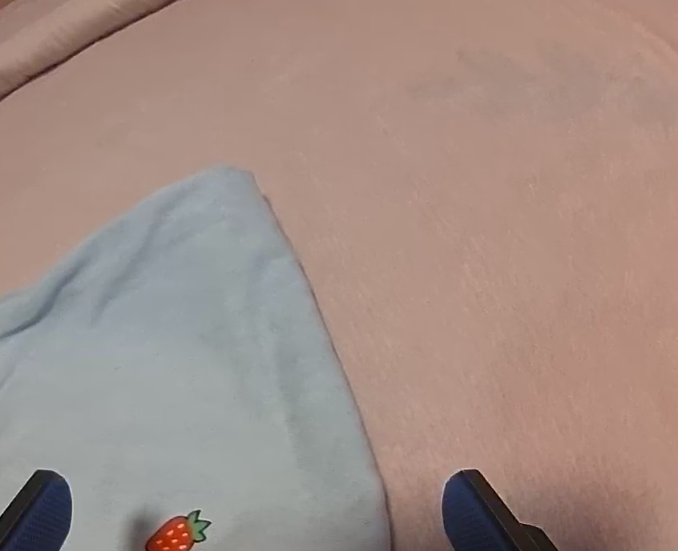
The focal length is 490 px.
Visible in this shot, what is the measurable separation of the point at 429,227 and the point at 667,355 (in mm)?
100

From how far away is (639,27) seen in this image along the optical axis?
11.09 inches

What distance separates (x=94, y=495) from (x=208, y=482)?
42 mm

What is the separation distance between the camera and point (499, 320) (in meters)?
0.157

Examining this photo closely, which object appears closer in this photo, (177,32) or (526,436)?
(526,436)

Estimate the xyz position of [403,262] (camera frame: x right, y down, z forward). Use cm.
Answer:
(2.4, -0.5, 18.5)

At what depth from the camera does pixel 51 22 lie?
574mm

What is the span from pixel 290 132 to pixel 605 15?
0.257m

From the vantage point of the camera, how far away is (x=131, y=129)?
13.90 inches

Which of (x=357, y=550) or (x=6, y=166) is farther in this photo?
(x=6, y=166)

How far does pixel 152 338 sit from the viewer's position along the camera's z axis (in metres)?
0.174

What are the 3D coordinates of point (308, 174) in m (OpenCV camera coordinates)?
(-0.014, -0.048, 0.239)

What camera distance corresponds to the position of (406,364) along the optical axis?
6.12 inches

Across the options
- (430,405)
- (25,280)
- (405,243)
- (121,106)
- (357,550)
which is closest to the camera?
(357,550)

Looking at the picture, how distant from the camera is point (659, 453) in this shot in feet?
0.377

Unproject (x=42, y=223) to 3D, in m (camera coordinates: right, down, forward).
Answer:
(-0.201, -0.042, 0.303)

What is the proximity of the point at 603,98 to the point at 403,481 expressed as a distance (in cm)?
22.1

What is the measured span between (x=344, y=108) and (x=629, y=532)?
245 millimetres

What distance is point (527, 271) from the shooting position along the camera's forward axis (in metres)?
0.168

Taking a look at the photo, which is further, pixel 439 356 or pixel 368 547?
pixel 439 356

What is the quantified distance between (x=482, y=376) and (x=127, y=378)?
0.396 feet

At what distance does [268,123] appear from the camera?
0.954 feet

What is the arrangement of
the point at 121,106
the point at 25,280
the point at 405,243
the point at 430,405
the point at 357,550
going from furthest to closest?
the point at 121,106
the point at 25,280
the point at 405,243
the point at 430,405
the point at 357,550
